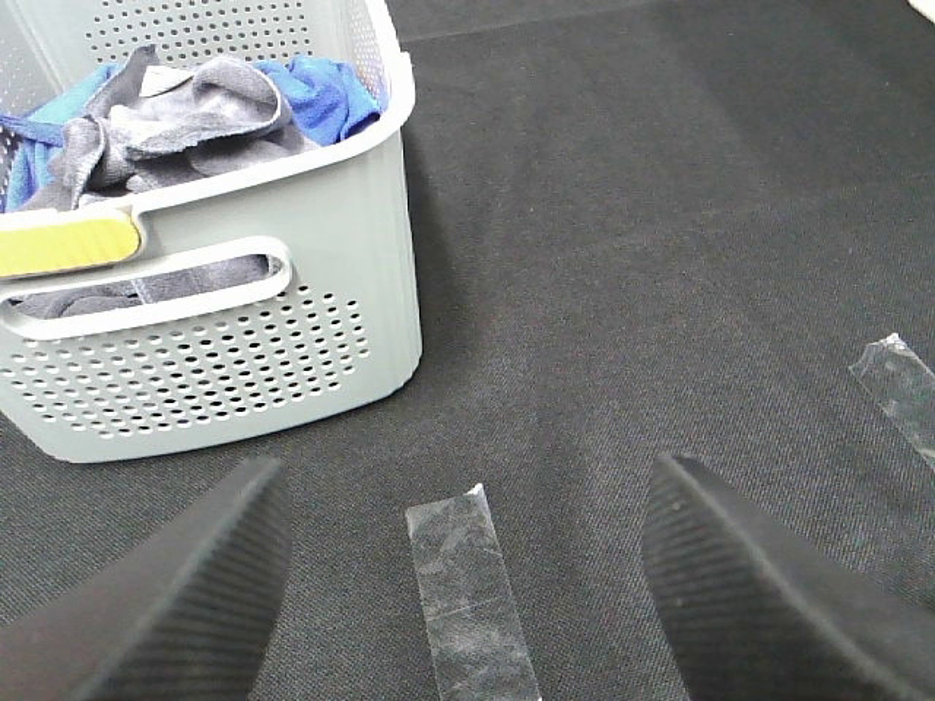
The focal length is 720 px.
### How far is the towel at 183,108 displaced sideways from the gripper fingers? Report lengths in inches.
7.0 to the left

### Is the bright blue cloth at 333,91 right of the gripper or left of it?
left

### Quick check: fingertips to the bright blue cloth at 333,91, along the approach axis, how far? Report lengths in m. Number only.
0.431

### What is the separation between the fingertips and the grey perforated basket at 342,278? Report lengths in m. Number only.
0.236

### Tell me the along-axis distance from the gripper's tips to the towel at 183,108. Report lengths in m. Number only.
0.389

